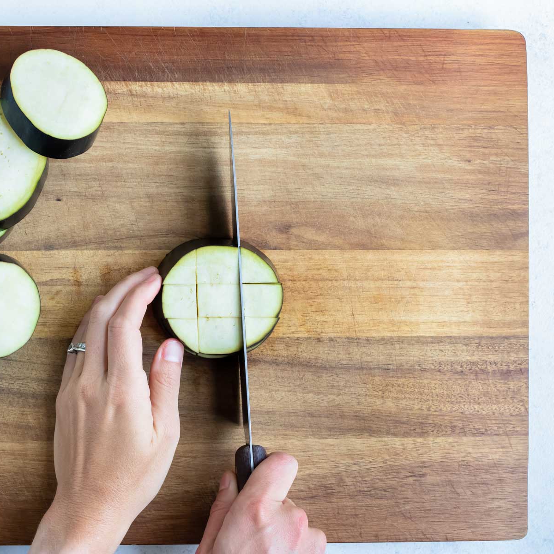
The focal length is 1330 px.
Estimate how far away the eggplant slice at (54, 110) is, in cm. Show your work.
Edge pixels: (54, 49), (54, 158)
Actual size ≈ 6.2 cm
Size in pixels = 158 − 49 = 109 px
Depth = focal length × actual size ÷ size in pixels = 1330 × 6.2 ÷ 109 = 75.7 cm
